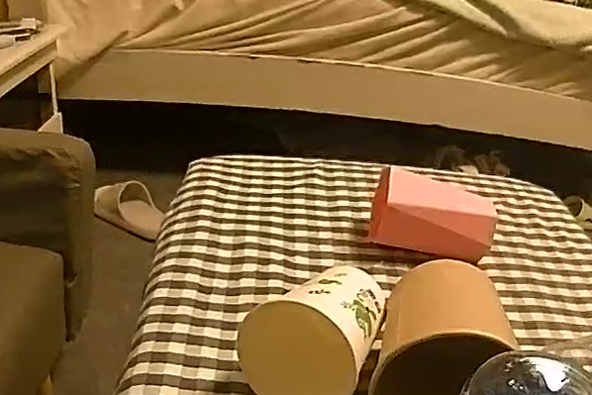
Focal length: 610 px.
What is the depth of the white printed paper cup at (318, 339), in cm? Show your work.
Real span ≈ 6.7 cm
Opposite edges: (249, 313), (365, 357)
Span in the image = √((365 − 249)² + (357 − 313)²) = 124 px
Depth = focal length × real span ÷ span in the image = 610 × 6.7 ÷ 124 = 33.0 cm
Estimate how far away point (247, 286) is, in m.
0.44
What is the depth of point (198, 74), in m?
1.47
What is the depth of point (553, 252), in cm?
49.2
